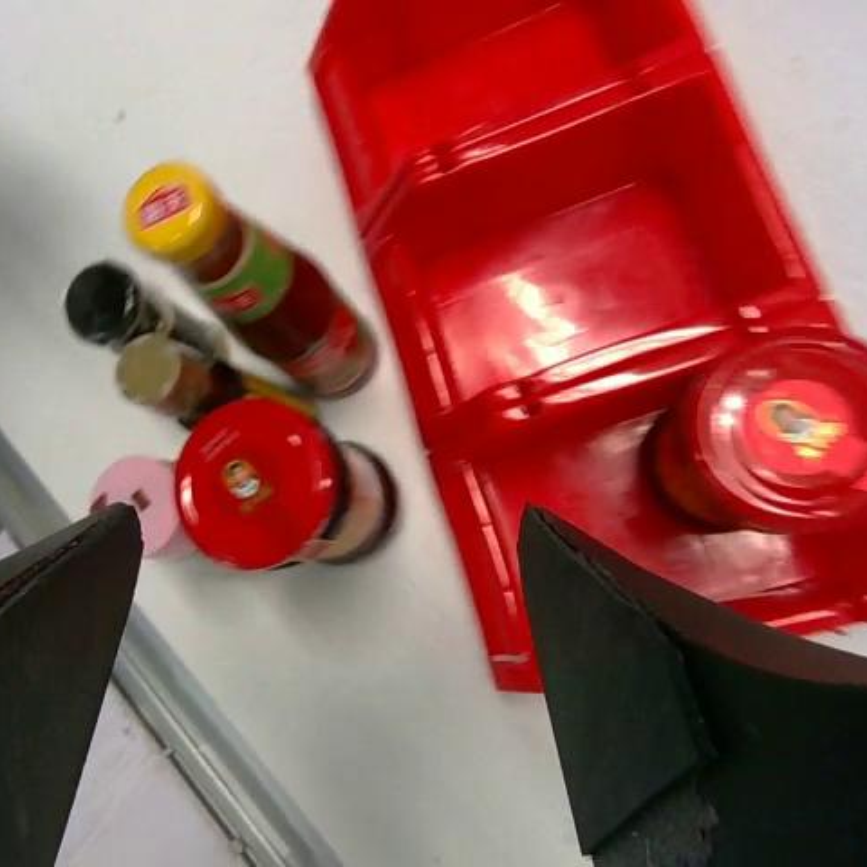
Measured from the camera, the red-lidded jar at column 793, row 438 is 0.218 meters away.
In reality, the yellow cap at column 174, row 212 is 0.034 meters wide.
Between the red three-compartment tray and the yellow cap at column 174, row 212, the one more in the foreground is the yellow cap.
